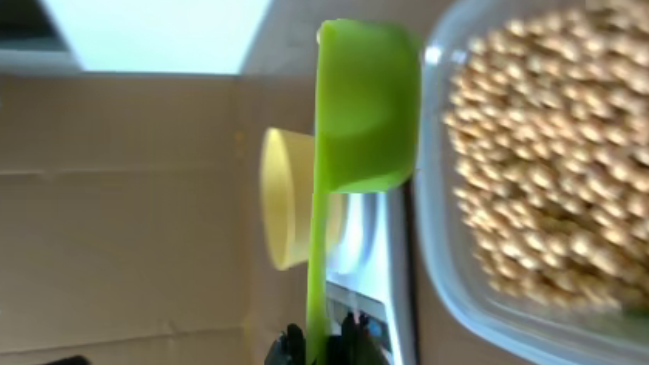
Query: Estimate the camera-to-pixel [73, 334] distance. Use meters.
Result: 1.065
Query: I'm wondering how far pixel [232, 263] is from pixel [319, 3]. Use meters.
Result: 0.755
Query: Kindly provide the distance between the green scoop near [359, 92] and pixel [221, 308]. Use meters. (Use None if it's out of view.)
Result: 1.124
